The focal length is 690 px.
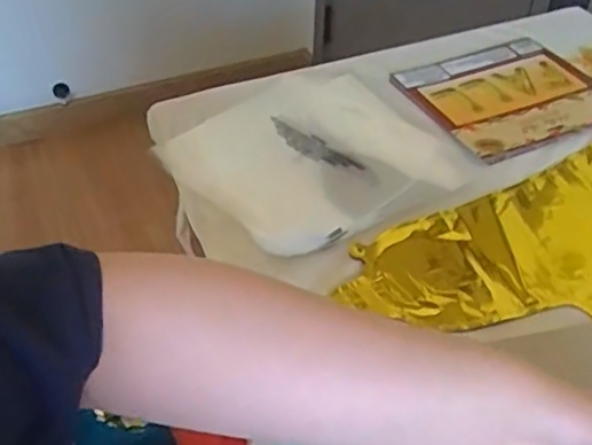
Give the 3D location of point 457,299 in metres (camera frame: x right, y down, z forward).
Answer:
(0.122, 0.059, 0.523)

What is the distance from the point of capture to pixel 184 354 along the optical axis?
329mm

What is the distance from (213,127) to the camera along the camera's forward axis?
686 millimetres

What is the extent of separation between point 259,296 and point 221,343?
31mm

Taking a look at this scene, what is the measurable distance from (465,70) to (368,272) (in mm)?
343

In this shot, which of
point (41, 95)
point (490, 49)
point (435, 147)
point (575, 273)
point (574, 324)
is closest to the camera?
point (574, 324)

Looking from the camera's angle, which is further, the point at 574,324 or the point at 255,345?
the point at 574,324

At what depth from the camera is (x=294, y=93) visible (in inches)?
27.99

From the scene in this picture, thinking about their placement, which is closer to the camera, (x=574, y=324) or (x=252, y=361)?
(x=252, y=361)

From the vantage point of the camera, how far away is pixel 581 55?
2.618ft

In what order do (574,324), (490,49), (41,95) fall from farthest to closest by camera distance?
(41,95), (490,49), (574,324)

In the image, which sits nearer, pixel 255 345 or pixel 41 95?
pixel 255 345

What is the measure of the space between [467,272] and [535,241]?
7.5 cm

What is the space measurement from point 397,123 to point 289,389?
413 mm

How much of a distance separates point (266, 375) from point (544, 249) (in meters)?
0.348

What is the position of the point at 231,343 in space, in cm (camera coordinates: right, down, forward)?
(-3.1, 5.9, 33.3)

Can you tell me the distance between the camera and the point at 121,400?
1.145ft

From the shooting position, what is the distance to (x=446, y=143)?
0.668 m

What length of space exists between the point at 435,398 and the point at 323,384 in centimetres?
5.3

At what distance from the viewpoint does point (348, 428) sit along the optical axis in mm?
331

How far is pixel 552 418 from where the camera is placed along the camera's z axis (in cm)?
31.6

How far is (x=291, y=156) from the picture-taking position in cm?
66.3

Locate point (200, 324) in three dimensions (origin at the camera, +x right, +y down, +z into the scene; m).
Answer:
(-0.047, 0.050, 0.336)
